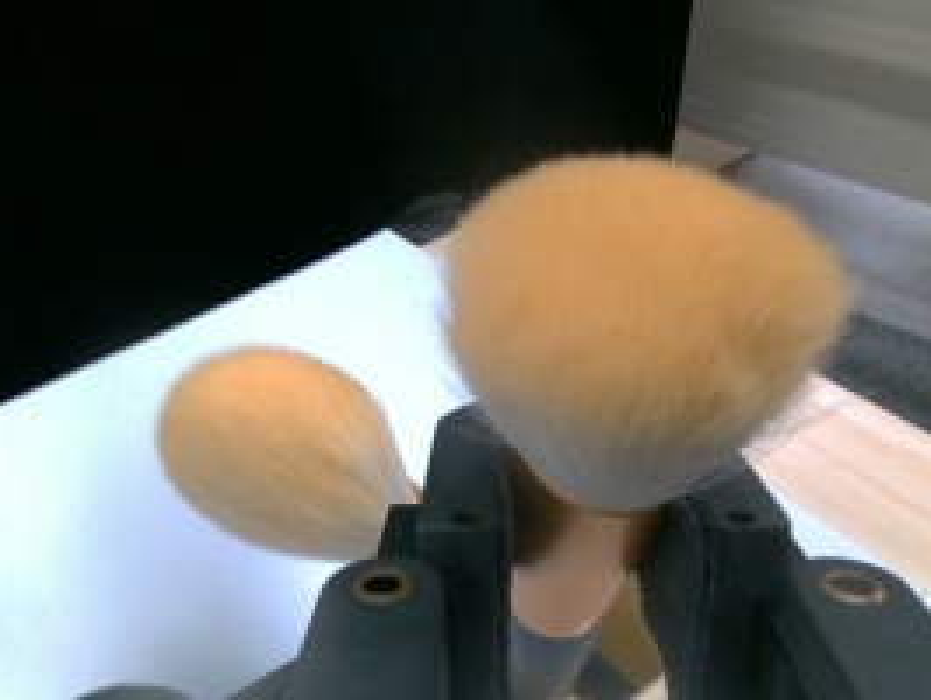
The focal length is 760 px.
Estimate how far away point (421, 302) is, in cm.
46.1
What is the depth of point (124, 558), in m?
0.34
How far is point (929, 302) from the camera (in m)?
1.44
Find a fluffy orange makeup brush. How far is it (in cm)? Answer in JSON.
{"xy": [278, 456], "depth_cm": 14.3}
